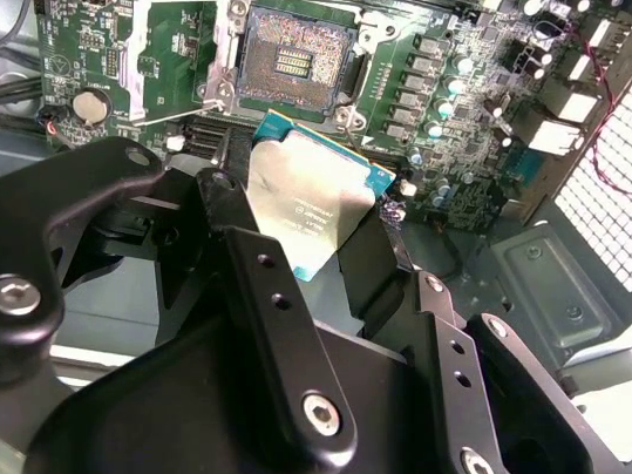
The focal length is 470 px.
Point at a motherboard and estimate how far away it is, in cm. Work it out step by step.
Position in the image: (429, 52)
Edge pixels: (43, 83), (596, 83)
Span in pixels = 596 − 43 = 553 px
True span ≈ 31.1 cm
Distance = focal length × true span ÷ span in pixels = 470 × 31.1 ÷ 553 = 26.4 cm
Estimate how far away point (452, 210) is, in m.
0.320
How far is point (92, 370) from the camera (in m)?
0.191
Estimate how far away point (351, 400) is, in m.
0.076
